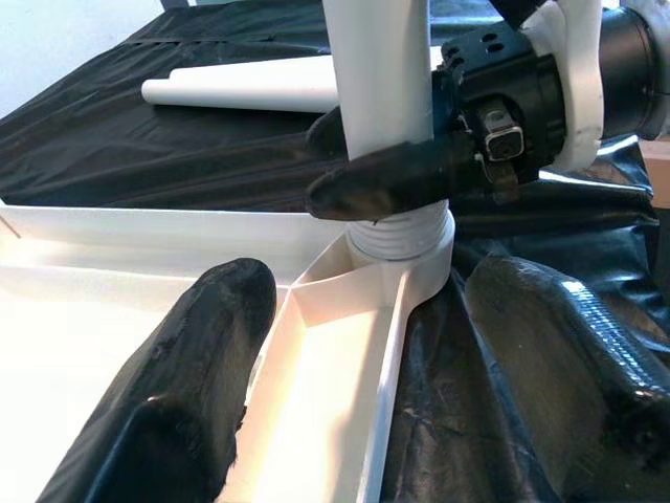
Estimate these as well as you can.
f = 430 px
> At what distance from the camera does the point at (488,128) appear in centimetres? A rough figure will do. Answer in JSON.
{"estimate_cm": 15}
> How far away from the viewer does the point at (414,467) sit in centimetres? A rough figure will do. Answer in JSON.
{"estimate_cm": 16}
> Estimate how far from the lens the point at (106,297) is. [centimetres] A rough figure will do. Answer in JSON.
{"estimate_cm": 24}
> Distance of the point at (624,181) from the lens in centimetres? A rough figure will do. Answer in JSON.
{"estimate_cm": 26}
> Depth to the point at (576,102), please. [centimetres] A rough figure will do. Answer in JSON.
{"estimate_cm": 15}
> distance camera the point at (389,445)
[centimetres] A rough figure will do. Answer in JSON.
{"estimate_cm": 17}
